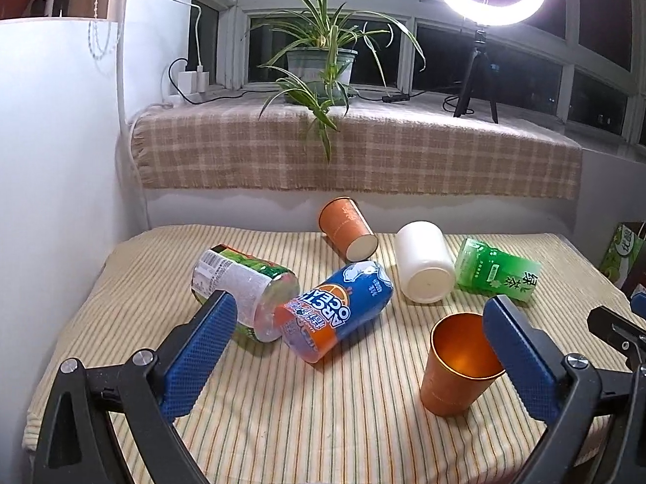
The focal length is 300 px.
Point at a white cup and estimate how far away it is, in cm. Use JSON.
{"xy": [424, 268], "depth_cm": 33.5}
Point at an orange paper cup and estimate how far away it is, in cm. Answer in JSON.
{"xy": [346, 227], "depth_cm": 42.4}
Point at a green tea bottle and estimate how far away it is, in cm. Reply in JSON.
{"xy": [498, 275], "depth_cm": 35.7}
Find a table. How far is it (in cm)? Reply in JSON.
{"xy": [356, 439], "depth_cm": 19.8}
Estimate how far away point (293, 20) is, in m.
1.020
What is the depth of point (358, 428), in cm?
20.9
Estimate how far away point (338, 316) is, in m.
0.269
